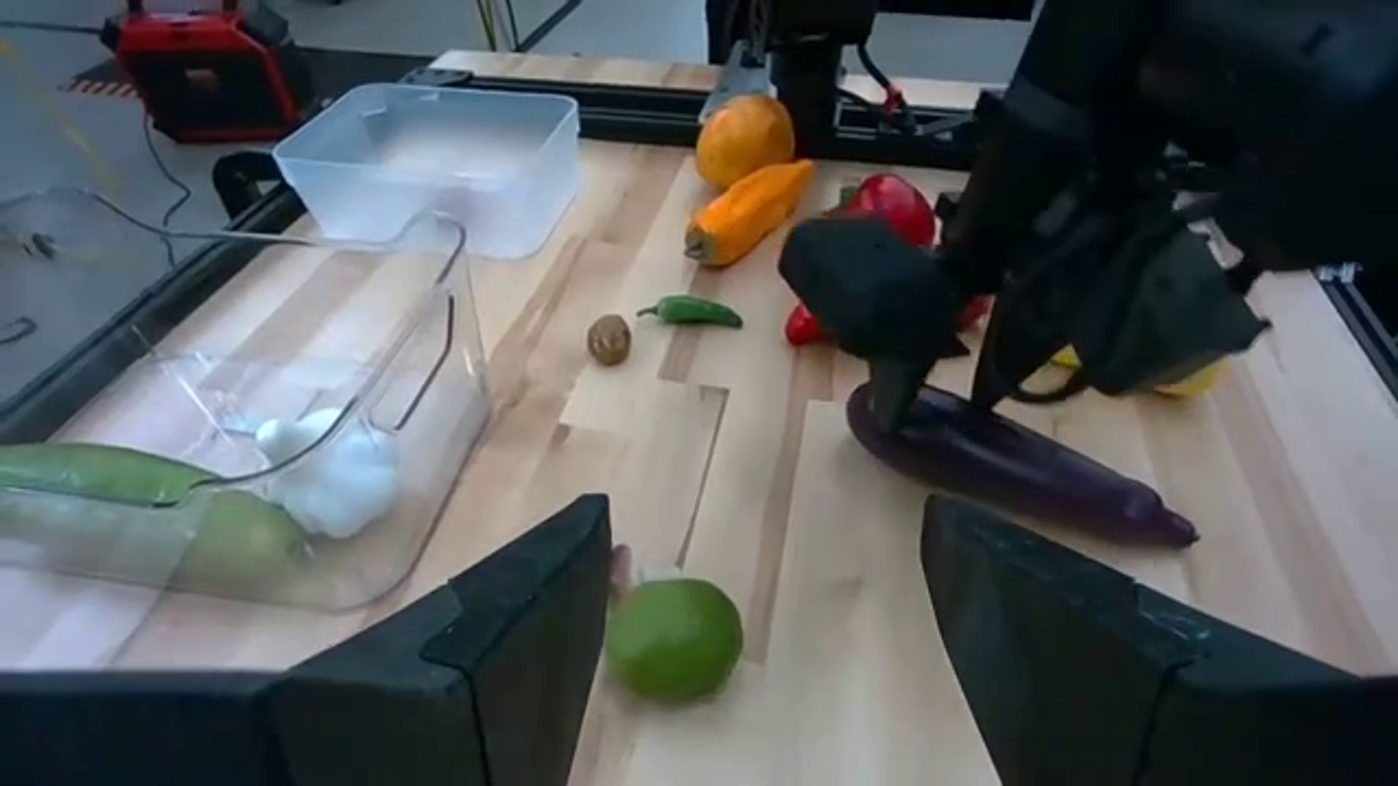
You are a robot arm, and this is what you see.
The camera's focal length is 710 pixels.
### If a loop walks image rows from top to bottom, which of the fruit at (745,134) or the eggplant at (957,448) does it hit last?
1) the eggplant
2) the fruit
1) the eggplant

### In 'the green lime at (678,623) is ___ the camera than the fruit at (745,134)', which phrase, closer to or farther from, would make the sentence wrong?
1) closer to
2) farther from
2) farther from

### Where should a robot be, left or right of the eggplant, to push it away from the side edge of the picture it's nearest?
1) right
2) left
1) right

### To check whether a tray fits between them, you run a ruler from the eggplant toward the fruit at (745,134). Which way in the picture does it point, left or right?
1) right
2) left
2) left

### If you slide a card upward over the picture from the bottom, which of the fruit at (745,134) or the green lime disappears later?
1) the fruit
2) the green lime
1) the fruit

